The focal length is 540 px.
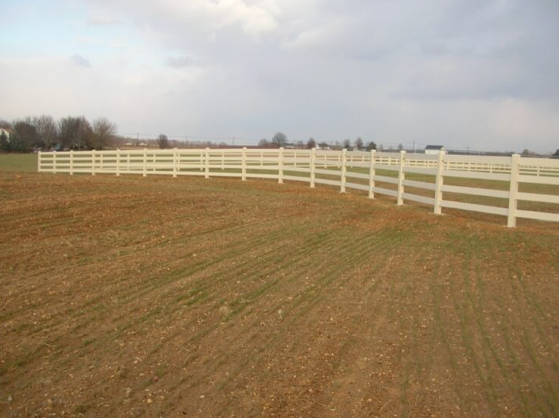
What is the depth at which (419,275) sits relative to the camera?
7564 mm

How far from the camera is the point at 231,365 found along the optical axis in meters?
4.55

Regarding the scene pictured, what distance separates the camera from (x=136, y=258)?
8.28 m

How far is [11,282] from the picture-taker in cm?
691

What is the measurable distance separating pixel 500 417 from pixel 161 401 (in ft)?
7.83

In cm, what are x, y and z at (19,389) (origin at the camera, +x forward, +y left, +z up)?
(417, 200, -138)

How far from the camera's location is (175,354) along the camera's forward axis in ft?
15.7

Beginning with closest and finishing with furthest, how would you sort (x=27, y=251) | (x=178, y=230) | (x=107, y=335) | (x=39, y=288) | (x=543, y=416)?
(x=543, y=416) < (x=107, y=335) < (x=39, y=288) < (x=27, y=251) < (x=178, y=230)

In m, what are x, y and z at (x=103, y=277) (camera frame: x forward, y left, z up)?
(7.22, 2.34, -0.91)

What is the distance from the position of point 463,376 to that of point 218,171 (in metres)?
28.3

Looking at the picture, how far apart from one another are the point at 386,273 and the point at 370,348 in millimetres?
2836

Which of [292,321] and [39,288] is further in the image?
[39,288]

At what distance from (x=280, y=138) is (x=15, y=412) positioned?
188 ft

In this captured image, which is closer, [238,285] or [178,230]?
[238,285]

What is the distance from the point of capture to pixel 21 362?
4.63 meters

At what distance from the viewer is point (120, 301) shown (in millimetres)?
6223

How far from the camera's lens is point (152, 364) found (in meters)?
4.59

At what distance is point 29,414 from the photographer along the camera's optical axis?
3795 millimetres

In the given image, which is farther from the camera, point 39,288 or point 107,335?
point 39,288

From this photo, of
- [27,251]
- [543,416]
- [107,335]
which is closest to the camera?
[543,416]

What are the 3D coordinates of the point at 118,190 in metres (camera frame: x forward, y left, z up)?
(15.76, 4.68, 0.53)

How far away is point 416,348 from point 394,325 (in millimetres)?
622

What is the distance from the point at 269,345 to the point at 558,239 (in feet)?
23.8
